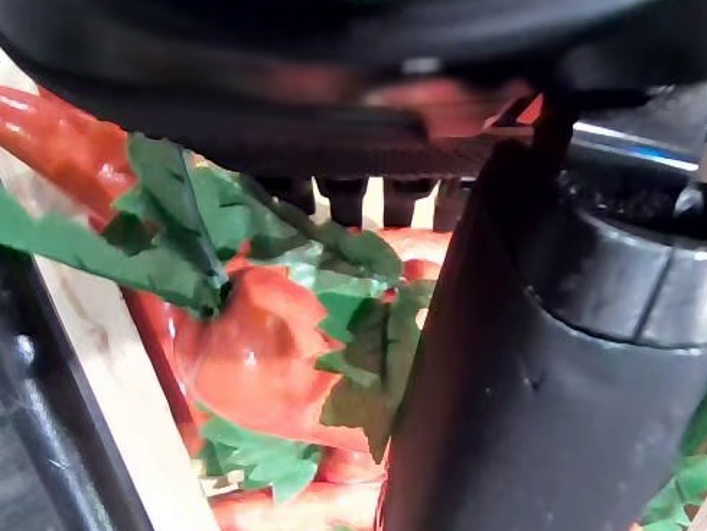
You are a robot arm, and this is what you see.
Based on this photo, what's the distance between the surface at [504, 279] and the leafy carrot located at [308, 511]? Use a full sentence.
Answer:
The 3D distance between the surface at [504, 279] and the leafy carrot located at [308, 511] comes to 0.131 m.
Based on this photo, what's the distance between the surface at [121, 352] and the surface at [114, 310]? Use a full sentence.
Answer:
The 3D distance between the surface at [121, 352] and the surface at [114, 310] comes to 0.012 m.
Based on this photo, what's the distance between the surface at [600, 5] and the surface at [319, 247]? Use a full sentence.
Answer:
The 3D distance between the surface at [600, 5] and the surface at [319, 247] comes to 0.090 m.
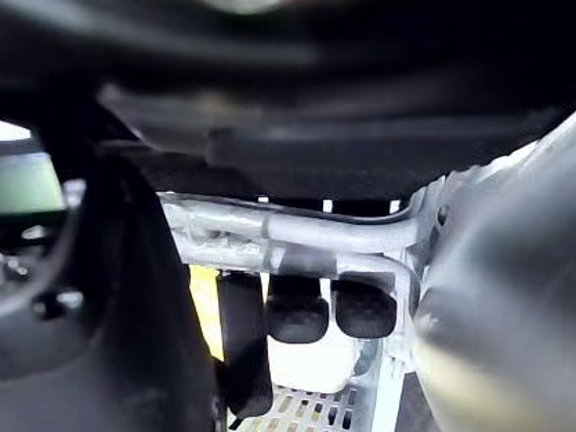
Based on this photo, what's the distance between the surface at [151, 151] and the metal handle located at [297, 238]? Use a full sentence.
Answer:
The 3D distance between the surface at [151, 151] and the metal handle located at [297, 238] comes to 0.035 m.
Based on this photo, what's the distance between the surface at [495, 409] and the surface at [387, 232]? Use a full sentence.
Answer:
The 3D distance between the surface at [495, 409] and the surface at [387, 232] comes to 0.042 m.
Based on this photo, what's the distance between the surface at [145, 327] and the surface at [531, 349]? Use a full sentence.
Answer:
The 3D distance between the surface at [145, 327] and the surface at [531, 349] comes to 0.102 m.
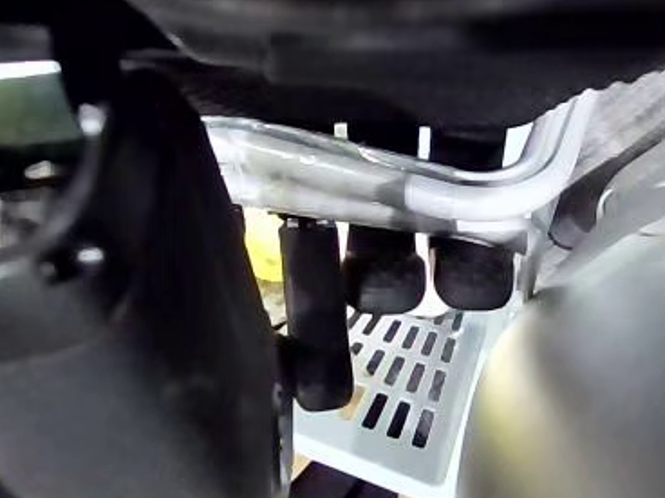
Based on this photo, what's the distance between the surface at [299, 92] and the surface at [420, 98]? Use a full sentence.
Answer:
The 3D distance between the surface at [299, 92] and the surface at [420, 98] comes to 0.015 m.
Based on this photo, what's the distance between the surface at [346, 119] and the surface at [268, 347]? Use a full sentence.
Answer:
The 3D distance between the surface at [346, 119] and the surface at [268, 347] comes to 0.032 m.
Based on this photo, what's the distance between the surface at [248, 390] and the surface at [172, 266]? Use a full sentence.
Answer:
The 3D distance between the surface at [248, 390] and the surface at [172, 266] comes to 0.022 m.
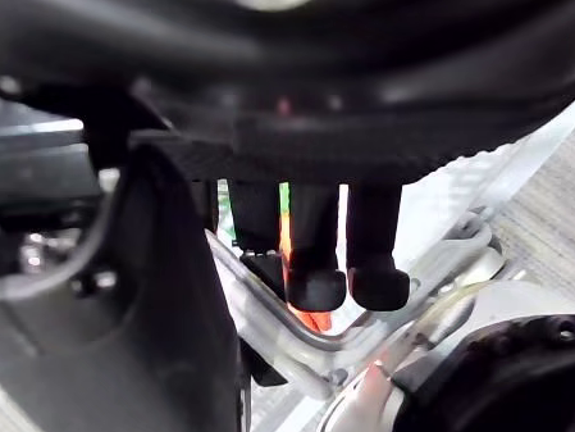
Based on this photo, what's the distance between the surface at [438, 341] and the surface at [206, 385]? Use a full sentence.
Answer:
The 3D distance between the surface at [438, 341] and the surface at [206, 385] comes to 0.080 m.
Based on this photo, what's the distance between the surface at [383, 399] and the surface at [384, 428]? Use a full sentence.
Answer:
The 3D distance between the surface at [383, 399] and the surface at [384, 428] comes to 0.008 m.
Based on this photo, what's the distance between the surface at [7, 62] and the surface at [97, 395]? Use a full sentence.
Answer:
The 3D distance between the surface at [7, 62] and the surface at [97, 395] comes to 0.041 m.
